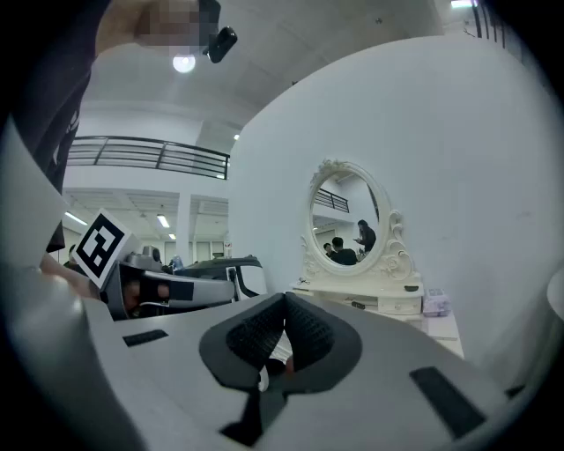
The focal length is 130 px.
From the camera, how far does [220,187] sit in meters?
2.732

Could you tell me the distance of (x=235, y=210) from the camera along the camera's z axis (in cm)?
229.0

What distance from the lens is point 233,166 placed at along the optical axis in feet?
8.863

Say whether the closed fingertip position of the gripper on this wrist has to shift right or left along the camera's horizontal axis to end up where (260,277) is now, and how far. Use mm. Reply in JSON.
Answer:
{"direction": "left", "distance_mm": 209}

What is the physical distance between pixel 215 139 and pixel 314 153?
4333mm

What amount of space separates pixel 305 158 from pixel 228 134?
4.171m

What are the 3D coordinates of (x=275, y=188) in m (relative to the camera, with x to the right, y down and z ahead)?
(-0.098, -0.406, 1.302)

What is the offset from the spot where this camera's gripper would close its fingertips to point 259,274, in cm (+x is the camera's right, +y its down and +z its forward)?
(-21.6, 34.6, 100.5)

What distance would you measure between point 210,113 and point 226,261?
465.2 centimetres

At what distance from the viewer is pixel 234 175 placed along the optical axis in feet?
8.228

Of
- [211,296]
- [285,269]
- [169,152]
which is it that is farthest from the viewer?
[169,152]

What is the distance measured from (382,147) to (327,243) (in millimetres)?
648

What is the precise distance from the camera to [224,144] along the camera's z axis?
12.206 ft

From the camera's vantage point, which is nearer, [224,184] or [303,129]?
[303,129]

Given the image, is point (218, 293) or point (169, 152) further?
point (169, 152)

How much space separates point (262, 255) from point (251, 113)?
4489 millimetres

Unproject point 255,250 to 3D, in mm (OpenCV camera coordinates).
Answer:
(-372, 275, 1614)

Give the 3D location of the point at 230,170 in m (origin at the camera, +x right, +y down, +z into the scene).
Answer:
(-1.287, -1.368, 2.863)

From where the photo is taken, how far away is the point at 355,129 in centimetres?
64.2

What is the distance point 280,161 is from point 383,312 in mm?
1387

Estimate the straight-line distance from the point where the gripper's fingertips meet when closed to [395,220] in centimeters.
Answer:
65.2

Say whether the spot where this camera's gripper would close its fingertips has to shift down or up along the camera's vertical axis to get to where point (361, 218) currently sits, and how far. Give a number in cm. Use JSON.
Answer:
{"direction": "up", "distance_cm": 10.6}

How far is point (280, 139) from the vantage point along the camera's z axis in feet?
4.175

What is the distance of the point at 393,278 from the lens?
49.3 cm

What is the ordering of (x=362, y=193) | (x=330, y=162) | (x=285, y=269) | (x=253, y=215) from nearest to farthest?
1. (x=362, y=193)
2. (x=330, y=162)
3. (x=285, y=269)
4. (x=253, y=215)

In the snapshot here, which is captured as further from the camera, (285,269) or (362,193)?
(285,269)

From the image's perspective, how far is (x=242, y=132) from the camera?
2465 mm
